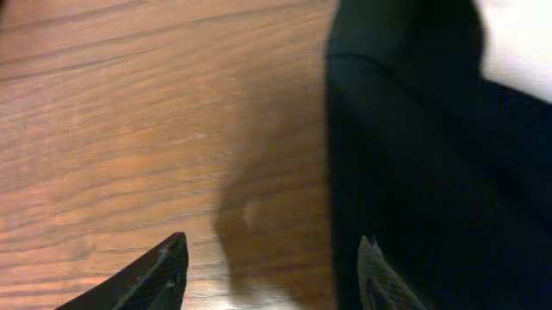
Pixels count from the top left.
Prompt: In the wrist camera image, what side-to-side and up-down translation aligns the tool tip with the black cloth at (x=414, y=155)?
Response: Right 5.1cm, then up 2.8cm.

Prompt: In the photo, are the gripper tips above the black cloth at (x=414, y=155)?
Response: No.

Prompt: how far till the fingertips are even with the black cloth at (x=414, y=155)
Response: About 2.0cm.

